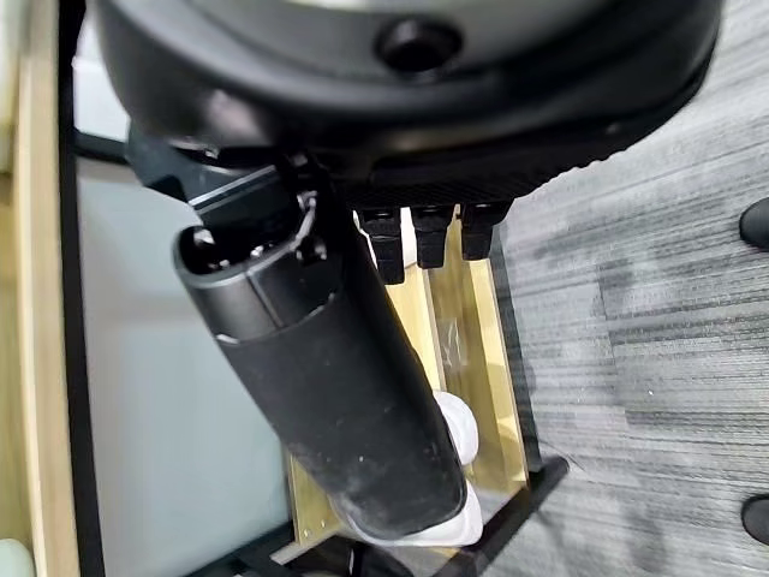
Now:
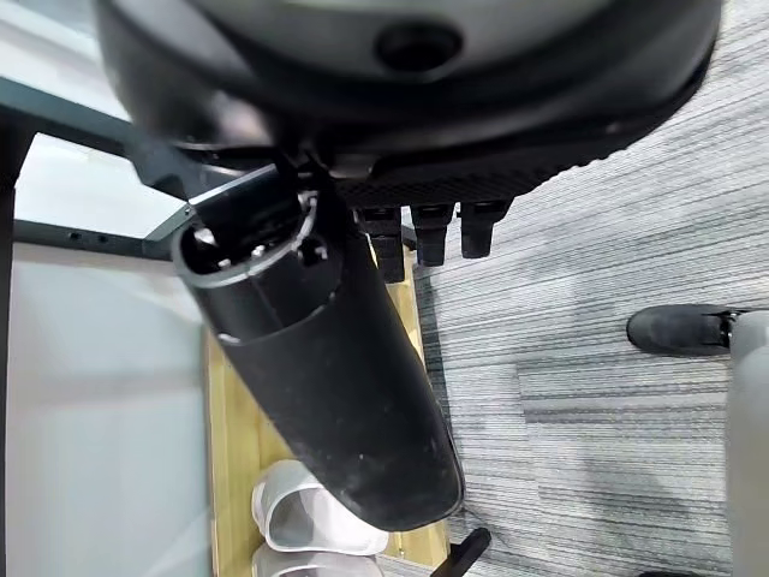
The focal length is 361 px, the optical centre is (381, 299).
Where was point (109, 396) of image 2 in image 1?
[183, 317]
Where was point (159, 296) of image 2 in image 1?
hidden
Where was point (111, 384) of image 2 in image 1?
[183, 305]
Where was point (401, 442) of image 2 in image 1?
on the gripper
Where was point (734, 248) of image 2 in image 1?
out of view
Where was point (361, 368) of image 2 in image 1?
on the gripper
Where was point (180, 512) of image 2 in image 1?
[258, 433]
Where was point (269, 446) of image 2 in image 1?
hidden
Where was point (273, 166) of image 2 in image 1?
on the gripper
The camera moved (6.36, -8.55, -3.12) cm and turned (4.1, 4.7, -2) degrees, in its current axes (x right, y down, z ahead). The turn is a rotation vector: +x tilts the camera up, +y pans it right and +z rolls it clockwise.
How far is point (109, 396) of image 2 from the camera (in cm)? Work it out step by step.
Match in image 1: (183, 317)
Lens distortion: small
With the camera's turn undone = (183, 317) rotated by (-4.1, -4.7, 2) degrees = (140, 337)
Shift in y = 337 - 396 = -59 px
Pixels from centre = 337 - 299 = 38 px
Depth = (focal length * move down - pixels from centre * move ahead) / shift = (361 * (-8.55) - 38 * (-3.12)) / (-59) = (-3086.55 - (-118.56)) / (-59) = -2967.99 / (-59) = 50.3 cm
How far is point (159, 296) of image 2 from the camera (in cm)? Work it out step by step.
Match in image 1: hidden, so can't triangulate
Depth ~ 57.7 cm
